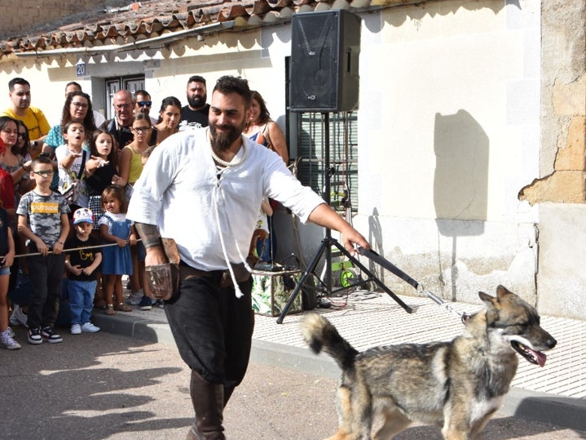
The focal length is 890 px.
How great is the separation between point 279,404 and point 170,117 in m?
4.53

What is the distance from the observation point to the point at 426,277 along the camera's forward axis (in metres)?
9.64

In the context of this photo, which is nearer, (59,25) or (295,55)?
(295,55)

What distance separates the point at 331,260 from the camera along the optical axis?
993cm

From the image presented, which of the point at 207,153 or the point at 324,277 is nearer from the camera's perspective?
the point at 207,153

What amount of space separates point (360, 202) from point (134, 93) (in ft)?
15.5

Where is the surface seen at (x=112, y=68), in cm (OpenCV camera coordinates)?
(-278, -232, 1380)

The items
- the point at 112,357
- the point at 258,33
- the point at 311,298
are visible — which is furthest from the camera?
the point at 258,33

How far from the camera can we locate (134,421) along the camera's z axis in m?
5.78

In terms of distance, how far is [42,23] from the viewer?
692 inches

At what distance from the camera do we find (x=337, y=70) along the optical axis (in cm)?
944

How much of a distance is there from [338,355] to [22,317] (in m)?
5.19

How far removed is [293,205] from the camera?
5.06m

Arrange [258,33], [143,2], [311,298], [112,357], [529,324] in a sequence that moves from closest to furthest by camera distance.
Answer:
[529,324]
[112,357]
[311,298]
[258,33]
[143,2]

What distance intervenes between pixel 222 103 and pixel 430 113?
5.16 m

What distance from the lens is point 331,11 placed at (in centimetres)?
962

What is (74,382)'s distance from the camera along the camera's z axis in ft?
22.2

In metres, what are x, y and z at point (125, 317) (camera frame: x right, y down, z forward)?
(-1.66, 0.97, 8.83)

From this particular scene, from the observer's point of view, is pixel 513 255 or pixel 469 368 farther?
pixel 513 255

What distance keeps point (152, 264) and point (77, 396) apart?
2001 mm

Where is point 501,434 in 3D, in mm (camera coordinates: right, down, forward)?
(1302, 1337, 5548)

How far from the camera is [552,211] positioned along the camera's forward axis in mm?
8582

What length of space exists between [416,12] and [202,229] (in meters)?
5.62
